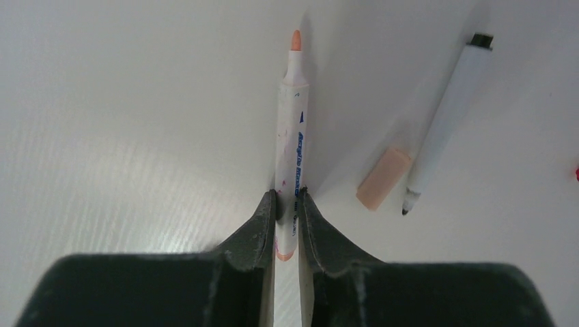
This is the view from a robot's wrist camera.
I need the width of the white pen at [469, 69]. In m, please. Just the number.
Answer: 0.011
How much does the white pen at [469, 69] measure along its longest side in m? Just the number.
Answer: 0.086
